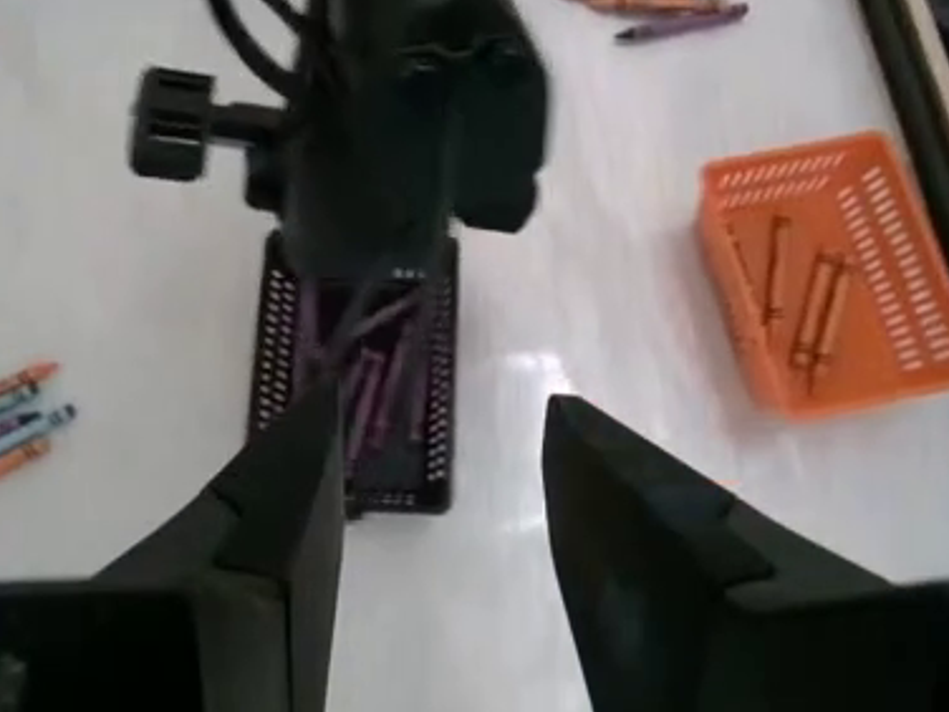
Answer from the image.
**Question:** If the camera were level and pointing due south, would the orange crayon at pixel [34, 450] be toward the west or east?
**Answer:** East.

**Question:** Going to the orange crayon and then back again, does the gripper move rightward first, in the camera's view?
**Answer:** No.

